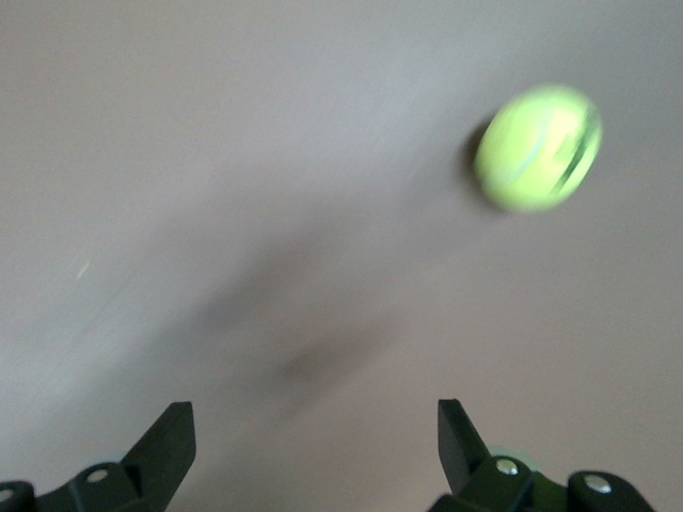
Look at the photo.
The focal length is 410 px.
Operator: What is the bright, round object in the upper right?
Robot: A tennis ball
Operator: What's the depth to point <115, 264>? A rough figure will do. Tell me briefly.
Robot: Estimated at 299 millimetres.
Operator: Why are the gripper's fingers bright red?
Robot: They aren't red; they're black.
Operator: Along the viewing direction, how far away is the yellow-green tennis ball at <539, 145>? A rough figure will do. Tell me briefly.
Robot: Estimated at 237 millimetres.
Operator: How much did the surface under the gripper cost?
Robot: Can't tell from the photo.
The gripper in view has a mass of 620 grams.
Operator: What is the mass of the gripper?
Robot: 620 grams
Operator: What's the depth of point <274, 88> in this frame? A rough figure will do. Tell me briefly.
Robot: Maybe 282 millimetres.
